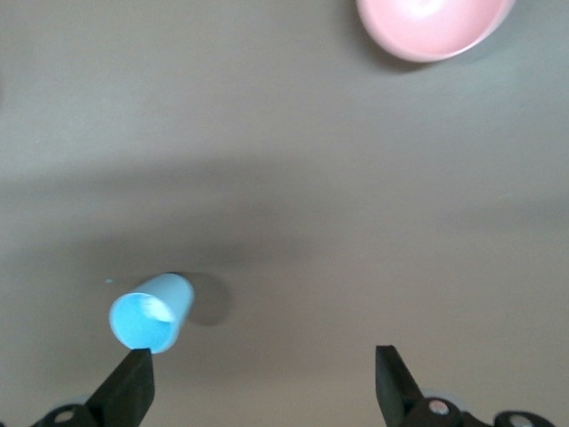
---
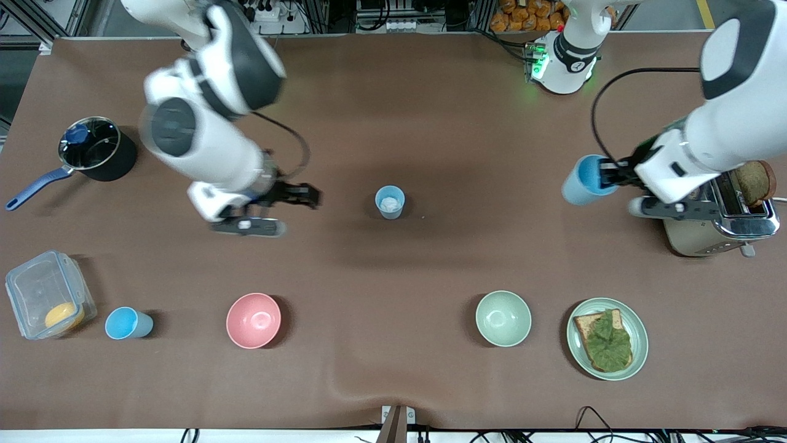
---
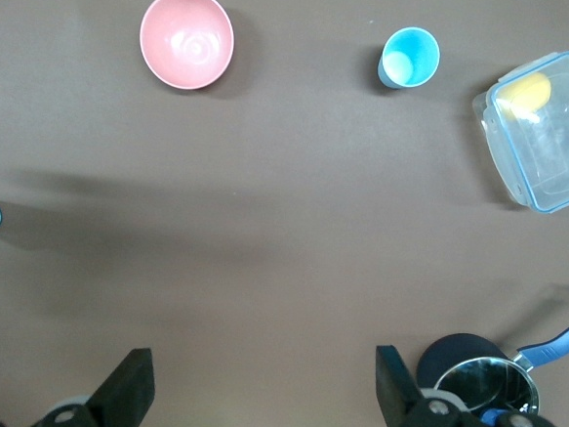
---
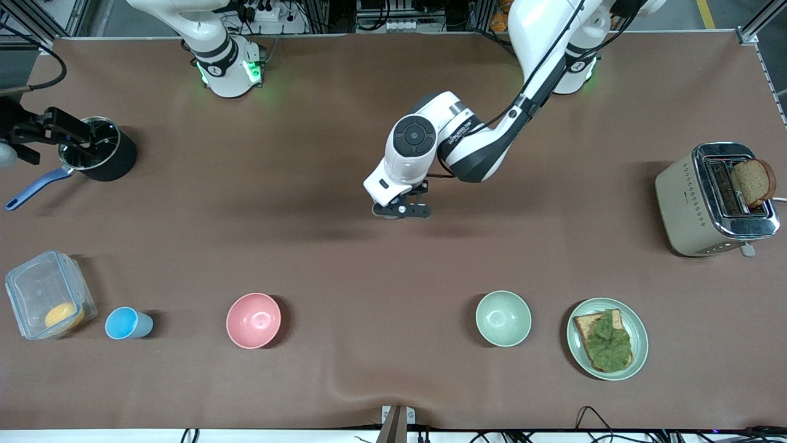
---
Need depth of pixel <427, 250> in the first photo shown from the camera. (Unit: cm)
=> Its depth is about 44.5 cm.
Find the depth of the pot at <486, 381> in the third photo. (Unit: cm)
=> About 61.7 cm.
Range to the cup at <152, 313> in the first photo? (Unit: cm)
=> Roughly 46.5 cm.
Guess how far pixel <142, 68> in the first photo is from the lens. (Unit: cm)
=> About 43.5 cm from the camera.
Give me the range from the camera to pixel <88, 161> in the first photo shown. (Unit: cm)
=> Somewhere near 47.3 cm.
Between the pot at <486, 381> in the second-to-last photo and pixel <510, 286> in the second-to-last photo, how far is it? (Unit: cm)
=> It's about 16.3 cm.
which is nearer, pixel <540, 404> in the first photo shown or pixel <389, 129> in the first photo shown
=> Should be pixel <389, 129> in the first photo shown.
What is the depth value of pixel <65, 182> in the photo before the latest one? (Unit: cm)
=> 63.0 cm, roughly.
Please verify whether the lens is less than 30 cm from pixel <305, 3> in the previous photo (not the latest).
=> Nope.
